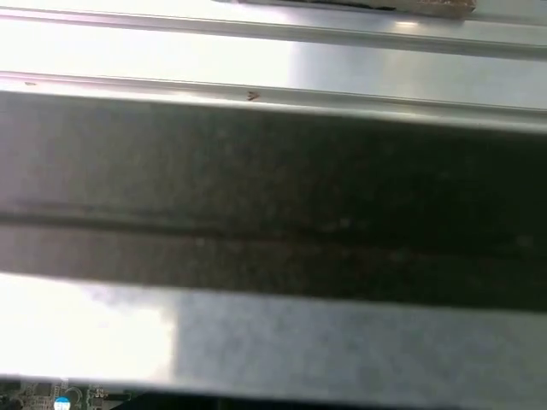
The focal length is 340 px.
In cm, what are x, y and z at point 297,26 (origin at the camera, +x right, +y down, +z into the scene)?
(1.6, -11.1, 20.5)

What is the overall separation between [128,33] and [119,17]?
0.011m

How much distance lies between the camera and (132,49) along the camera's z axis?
0.203m

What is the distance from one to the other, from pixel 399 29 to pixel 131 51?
163mm

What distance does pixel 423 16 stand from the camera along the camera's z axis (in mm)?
206

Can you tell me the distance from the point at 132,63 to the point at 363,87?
0.459ft

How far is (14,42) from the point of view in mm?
201

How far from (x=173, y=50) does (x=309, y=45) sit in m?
0.082

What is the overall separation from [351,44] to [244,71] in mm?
67

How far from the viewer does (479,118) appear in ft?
0.668

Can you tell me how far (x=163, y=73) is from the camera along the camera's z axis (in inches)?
7.97

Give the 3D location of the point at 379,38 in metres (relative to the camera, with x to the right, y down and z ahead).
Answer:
(0.066, -0.104, 0.206)

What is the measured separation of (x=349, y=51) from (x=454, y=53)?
6.5 centimetres

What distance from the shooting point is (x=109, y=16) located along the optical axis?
20.3 cm

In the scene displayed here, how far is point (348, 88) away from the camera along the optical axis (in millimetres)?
203

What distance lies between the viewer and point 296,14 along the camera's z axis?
20.5cm

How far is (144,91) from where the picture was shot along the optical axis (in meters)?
0.204

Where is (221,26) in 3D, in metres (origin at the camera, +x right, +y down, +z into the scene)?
(-0.030, -0.111, 0.205)
